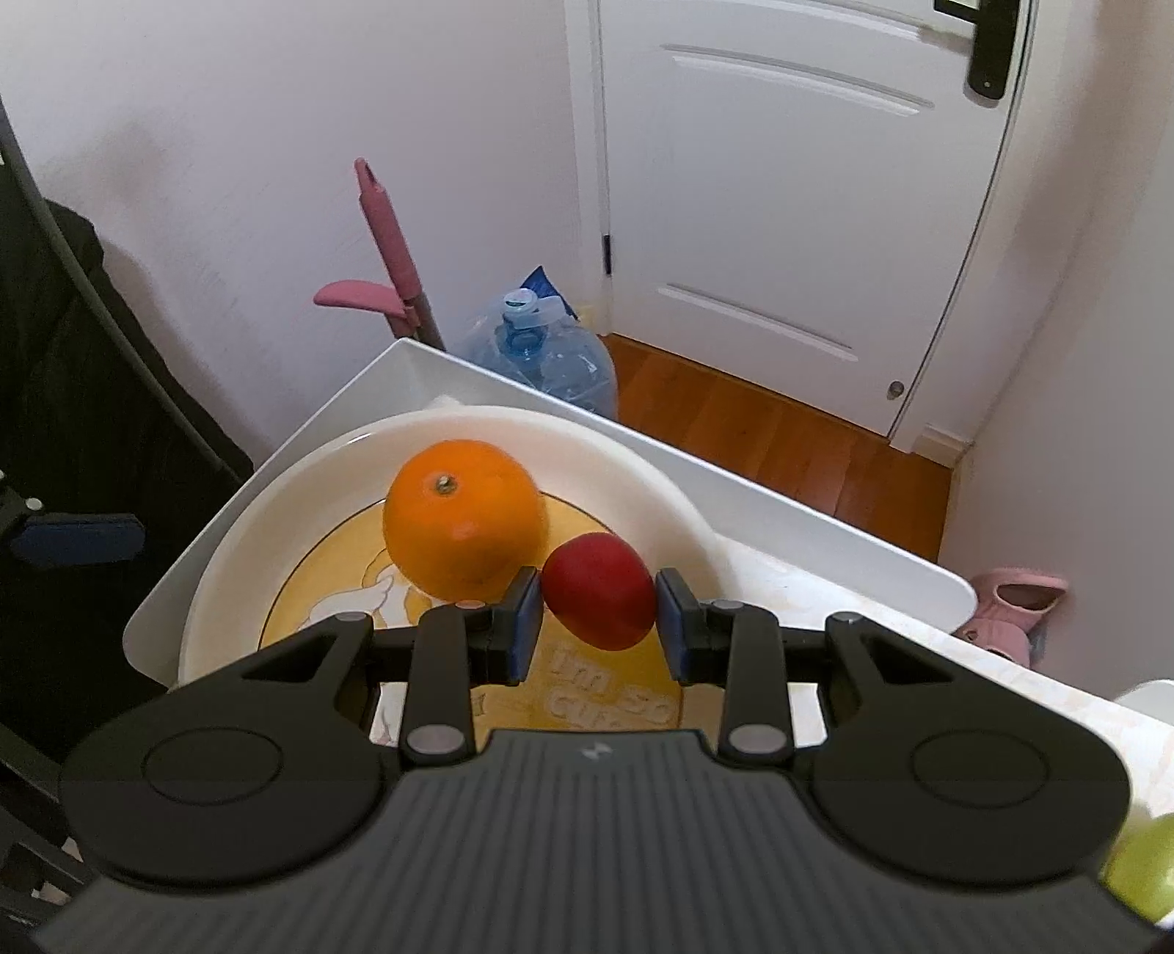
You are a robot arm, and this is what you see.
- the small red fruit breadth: 0.032m.
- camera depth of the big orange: 0.175m.
